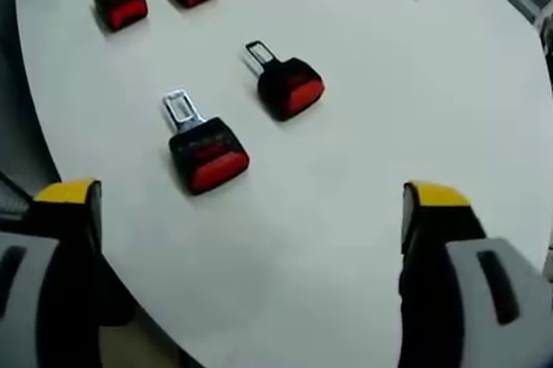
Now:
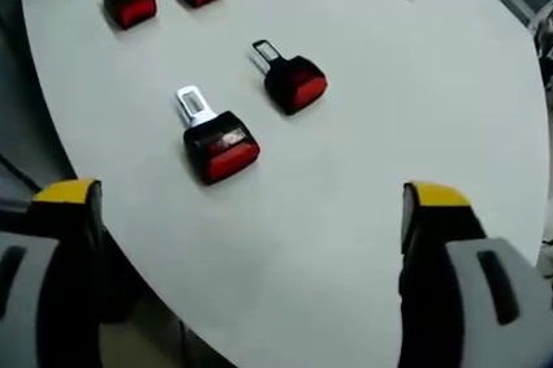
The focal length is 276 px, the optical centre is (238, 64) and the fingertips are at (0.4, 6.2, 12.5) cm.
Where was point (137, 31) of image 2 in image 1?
[127, 34]
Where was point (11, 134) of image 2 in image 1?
[0, 142]
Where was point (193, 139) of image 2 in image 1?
[179, 147]
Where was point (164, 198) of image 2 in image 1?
[150, 208]
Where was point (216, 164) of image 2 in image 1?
[203, 174]
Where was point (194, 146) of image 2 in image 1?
[180, 154]
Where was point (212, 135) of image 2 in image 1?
[199, 143]
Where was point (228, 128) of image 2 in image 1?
[216, 135]
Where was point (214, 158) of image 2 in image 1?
[200, 168]
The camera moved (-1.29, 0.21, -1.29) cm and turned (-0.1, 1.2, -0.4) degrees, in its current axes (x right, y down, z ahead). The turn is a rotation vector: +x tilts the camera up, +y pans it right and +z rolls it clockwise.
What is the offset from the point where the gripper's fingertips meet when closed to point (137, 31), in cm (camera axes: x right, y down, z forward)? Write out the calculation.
Match in image 1: (127, 34)
Lens distortion: small
Corrected for the turn = (127, 34) rotated by (0.1, -1.2, 0.4) degrees = (120, 32)
Disparity in x = 120 - 137 = -17 px
Pixels from centre = 120 - 238 = -118 px
Depth = (focal length * move right - pixels from centre * move ahead) / disparity = (276 * (-1.29) - (-118) * (-1.29)) / (-17) = (-356.04 - 152.22) / (-17) = -508.26 / (-17) = 29.9 cm
Right of the camera ≈ -11.5 cm
Down from the camera ≈ -3.8 cm
Offset = (right, down, depth) - fingertips = (-11.5, -3.8, 29.9) - (0.4, 6.2, 12.5) = (-11.9, -10.0, 17.4) cm
Between the fingers? no
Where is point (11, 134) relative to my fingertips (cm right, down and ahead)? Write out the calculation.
Match in image 1: (0, 142)
Lens distortion: too large to triangulate
Depth by eye ≈ 18.3 cm
Right of the camera ≈ -20.8 cm
Down from the camera ≈ 6.4 cm
Offset = (right, down, depth) - fingertips = (-20.8, 6.4, 18.3) - (0.4, 6.2, 12.5) = (-21.2, 0.2, 5.8) cm
Between the fingers? no
